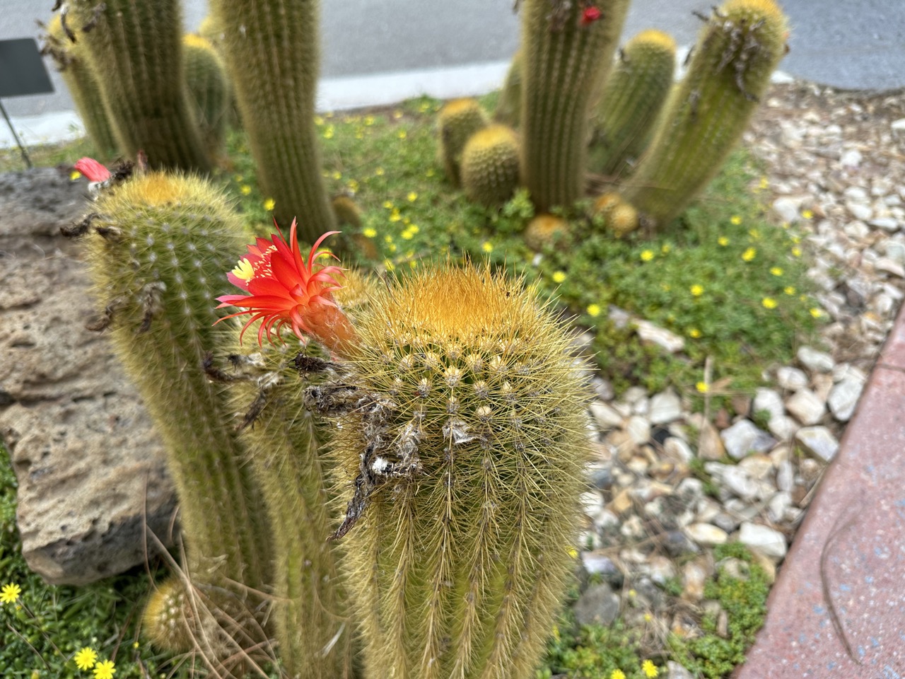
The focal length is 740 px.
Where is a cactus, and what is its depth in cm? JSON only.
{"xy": [165, 365], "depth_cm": 48.1}
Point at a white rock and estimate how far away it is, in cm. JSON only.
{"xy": [746, 439], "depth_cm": 73.7}
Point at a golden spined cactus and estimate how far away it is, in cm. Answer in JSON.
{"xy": [632, 102], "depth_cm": 98.8}
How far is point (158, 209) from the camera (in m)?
0.46
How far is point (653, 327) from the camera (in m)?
0.82
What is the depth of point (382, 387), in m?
0.38
